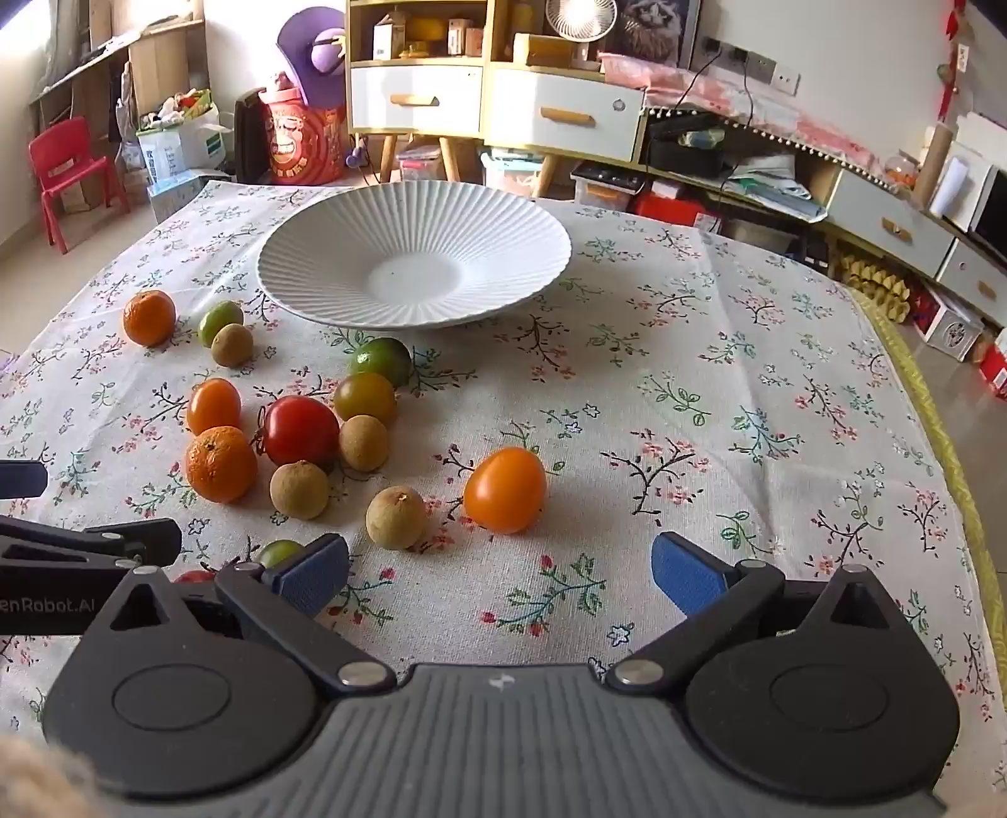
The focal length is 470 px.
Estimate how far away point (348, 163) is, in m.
1.16
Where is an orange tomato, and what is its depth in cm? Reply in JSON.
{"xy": [505, 489], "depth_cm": 18.3}
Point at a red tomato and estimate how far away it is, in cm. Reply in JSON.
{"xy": [302, 427], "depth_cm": 19.7}
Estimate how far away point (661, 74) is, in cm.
82.3
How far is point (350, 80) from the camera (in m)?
0.93
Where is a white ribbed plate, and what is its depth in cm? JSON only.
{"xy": [403, 253], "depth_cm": 33.2}
